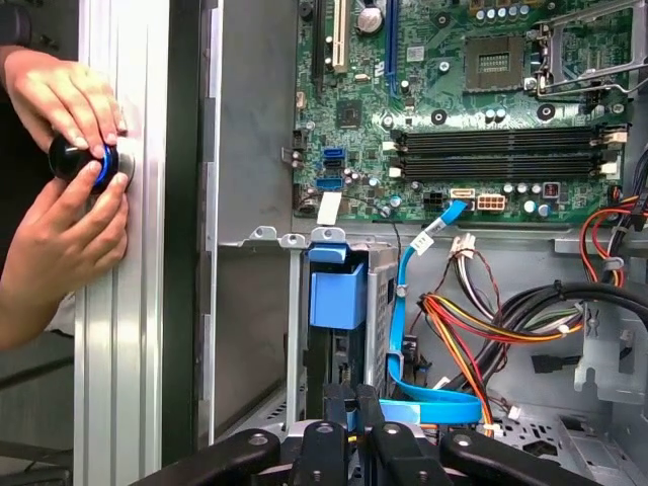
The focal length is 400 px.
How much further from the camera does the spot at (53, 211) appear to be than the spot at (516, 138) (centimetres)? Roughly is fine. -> Approx. 9 cm.
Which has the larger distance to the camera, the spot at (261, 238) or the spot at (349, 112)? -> The spot at (349, 112).
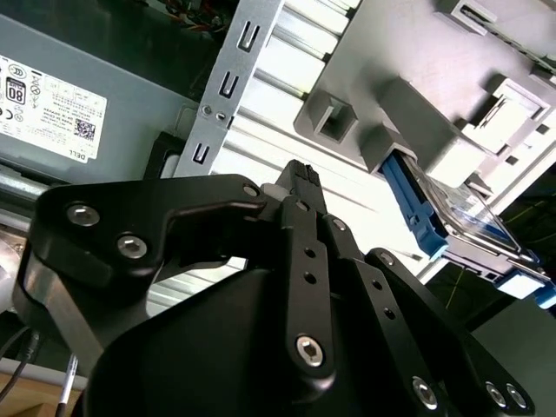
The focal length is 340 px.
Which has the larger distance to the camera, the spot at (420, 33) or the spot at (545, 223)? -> The spot at (545, 223).
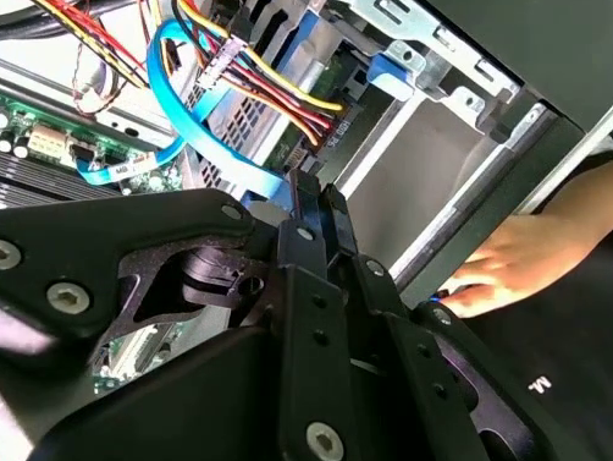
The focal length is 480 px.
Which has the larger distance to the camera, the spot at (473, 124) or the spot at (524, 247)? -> The spot at (524, 247).
